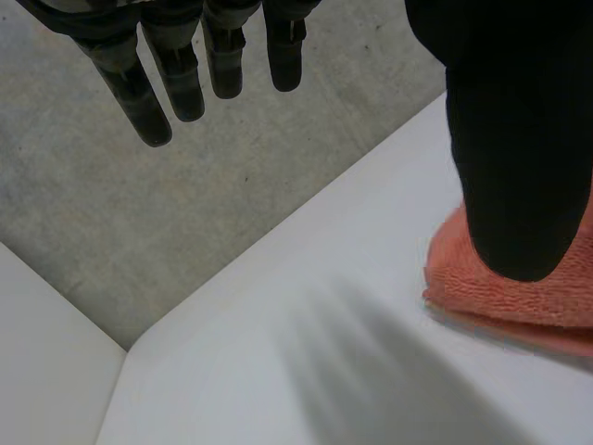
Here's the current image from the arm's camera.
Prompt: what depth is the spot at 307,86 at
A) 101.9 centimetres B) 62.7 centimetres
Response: B

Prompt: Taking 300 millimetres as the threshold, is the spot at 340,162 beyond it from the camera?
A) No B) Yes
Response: B

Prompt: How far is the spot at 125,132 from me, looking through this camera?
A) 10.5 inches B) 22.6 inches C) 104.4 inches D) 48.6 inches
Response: B

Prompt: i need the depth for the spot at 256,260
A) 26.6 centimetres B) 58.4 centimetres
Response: B

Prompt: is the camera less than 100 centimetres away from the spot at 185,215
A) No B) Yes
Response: B

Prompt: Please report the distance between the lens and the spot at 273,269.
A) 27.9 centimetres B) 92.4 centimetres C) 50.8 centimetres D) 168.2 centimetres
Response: C

